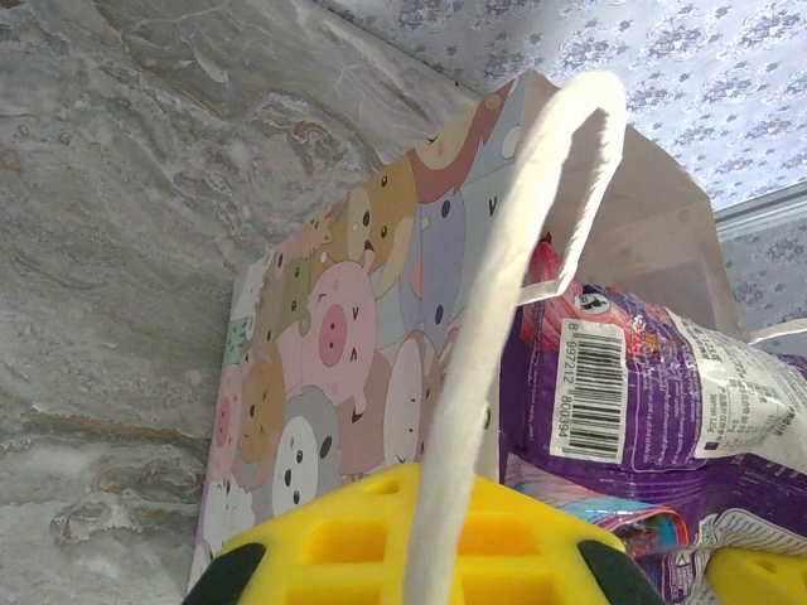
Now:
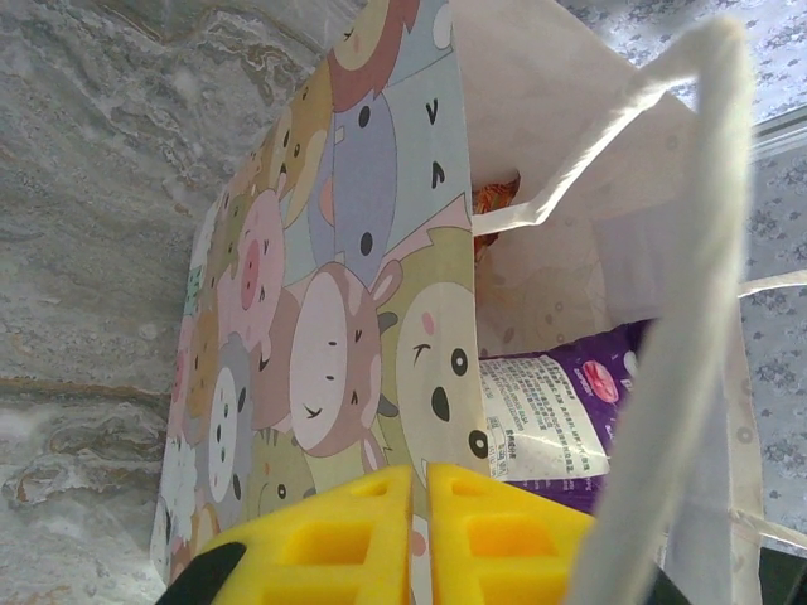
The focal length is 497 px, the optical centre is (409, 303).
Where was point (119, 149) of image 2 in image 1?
[178, 209]
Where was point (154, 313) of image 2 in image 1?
[199, 360]
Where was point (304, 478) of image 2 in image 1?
hidden
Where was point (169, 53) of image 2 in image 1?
[227, 127]
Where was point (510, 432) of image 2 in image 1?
hidden
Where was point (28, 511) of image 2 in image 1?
[71, 548]
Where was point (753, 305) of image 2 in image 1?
hidden
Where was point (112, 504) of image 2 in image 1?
[149, 545]
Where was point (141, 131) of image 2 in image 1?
[199, 194]
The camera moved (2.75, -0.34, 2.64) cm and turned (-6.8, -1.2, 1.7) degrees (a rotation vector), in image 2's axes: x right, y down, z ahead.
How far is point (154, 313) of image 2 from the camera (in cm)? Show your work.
Match in image 1: (199, 360)
Lens distortion: small
With the camera's turn undone = (199, 360) rotated by (6.8, 1.2, -1.7) degrees = (214, 306)
Parallax in x = 214 - 154 = 60 px
Pixels from centre = 214 - 409 = -195 px
Depth = (focal length × move right - pixels from centre × move ahead) / parallax = (497 × 2.75 - (-195) × 2.64) / 60 = (1366.75 - (-514.8)) / 60 = 1881.55 / 60 = 31.4 cm
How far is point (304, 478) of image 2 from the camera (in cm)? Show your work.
Match in image 1: hidden, so can't triangulate
Depth ≈ 14.2 cm
